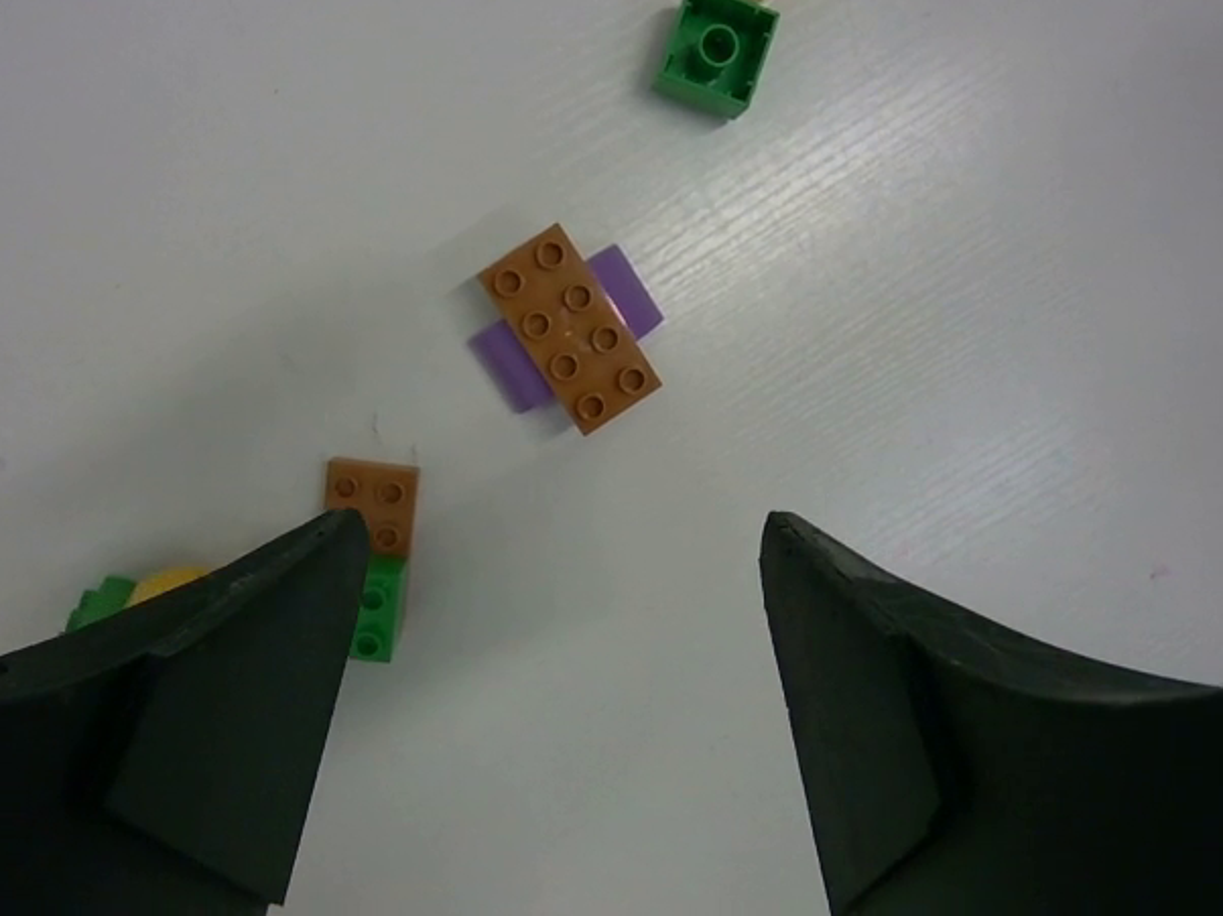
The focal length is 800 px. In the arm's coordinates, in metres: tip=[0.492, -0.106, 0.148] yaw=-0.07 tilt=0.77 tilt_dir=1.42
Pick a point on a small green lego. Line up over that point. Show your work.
Small green lego: at (722, 33)
Spot straight below the gripper: (542, 438)
Offset right in the picture ≈ 0.060 m
Offset up in the picture ≈ 0.135 m
Picture right, in the arm's axes = (cos(yaw), sin(yaw)) = (cos(-0.07), sin(-0.07)) = (0.998, -0.070)
Picture up, in the arm's axes = (-sin(yaw), cos(yaw)) = (0.070, 0.998)
Move = offset right · picture right + offset up · picture up = 0.060 · (0.998, -0.070) + 0.135 · (0.070, 0.998) = (0.069, 0.131) m
Target = tip + move = (0.492, -0.106) + (0.069, 0.131) = (0.561, 0.025) m
Distance to move = √(0.069² + 0.131²) = 0.148 m
Lined up to begin with (within 0.02 m)? 0.148 ≥ 0.02, so no
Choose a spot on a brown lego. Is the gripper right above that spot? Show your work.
Brown lego: at (551, 297)
Spot straight below the gripper: (542, 438)
Offset right in the picture ≈ 0.004 m
Offset up in the picture ≈ 0.049 m
Picture right, in the arm's axes = (cos(yaw), sin(yaw)) = (cos(-0.07), sin(-0.07)) = (0.998, -0.070)
Picture up, in the arm's axes = (-sin(yaw), cos(yaw)) = (0.070, 0.998)
Move = offset right · picture right + offset up · picture up = 0.004 · (0.998, -0.070) + 0.049 · (0.070, 0.998) = (0.007, 0.049) m
Target = tip + move = (0.492, -0.106) + (0.007, 0.049) = (0.499, -0.057) m
Distance to move = √(0.007² + 0.049²) = 0.049 m
Lined up (within 0.02 m)? 0.049 ≥ 0.02, so no
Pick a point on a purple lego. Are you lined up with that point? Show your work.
Purple lego: at (506, 358)
Spot straight below the gripper: (542, 438)
Offset right in the picture ≈ -0.012 m
Offset up in the picture ≈ 0.029 m
Picture right, in the arm's axes = (cos(yaw), sin(yaw)) = (cos(-0.07), sin(-0.07)) = (0.998, -0.070)
Picture up, in the arm's axes = (-sin(yaw), cos(yaw)) = (0.070, 0.998)
Move = offset right · picture right + offset up · picture up = -0.012 · (0.998, -0.070) + 0.029 · (0.070, 0.998) = (-0.010, 0.030) m
Target = tip + move = (0.492, -0.106) + (-0.010, 0.030) = (0.482, -0.076) m
Distance to move = √((-0.010)² + 0.030²) = 0.032 m
Lined up (within 0.02 m)? 0.032 ≥ 0.02, so no
